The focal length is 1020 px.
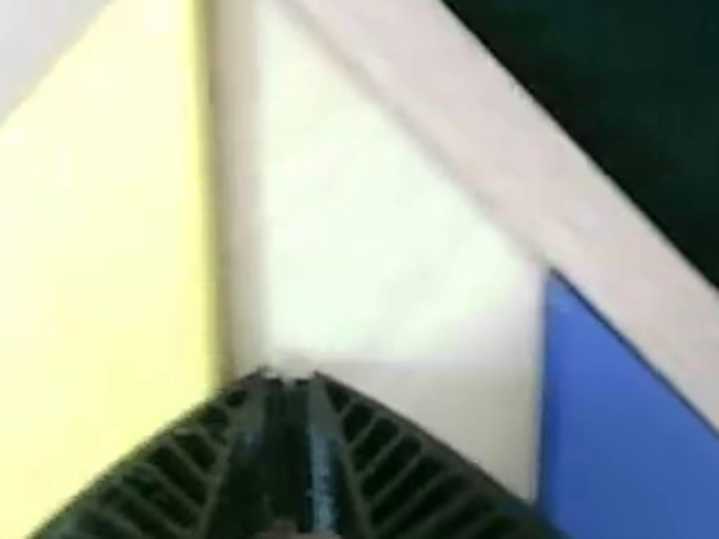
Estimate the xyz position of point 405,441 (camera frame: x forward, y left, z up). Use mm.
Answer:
(114, -5, -19)

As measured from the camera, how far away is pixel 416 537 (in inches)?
3.91

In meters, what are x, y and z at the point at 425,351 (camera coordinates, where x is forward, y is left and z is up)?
(0.132, -0.009, -0.011)

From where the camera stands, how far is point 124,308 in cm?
12.7

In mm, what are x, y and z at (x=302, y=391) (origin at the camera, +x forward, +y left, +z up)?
(129, 7, -15)

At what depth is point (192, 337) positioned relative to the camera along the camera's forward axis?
12.8 centimetres

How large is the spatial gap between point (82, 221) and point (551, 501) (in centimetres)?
7.0

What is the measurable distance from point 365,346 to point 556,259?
0.088ft

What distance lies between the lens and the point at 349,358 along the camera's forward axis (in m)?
0.133

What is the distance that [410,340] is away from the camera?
0.432ft

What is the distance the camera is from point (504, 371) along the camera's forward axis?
13.3cm

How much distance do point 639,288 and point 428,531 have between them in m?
0.044

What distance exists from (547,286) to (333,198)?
0.029 m

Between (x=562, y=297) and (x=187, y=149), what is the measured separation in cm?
4.9

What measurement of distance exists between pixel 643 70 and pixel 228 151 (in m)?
0.050

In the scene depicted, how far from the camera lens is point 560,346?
12.9cm

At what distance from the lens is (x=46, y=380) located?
130mm

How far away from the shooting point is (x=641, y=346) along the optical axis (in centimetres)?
12.8
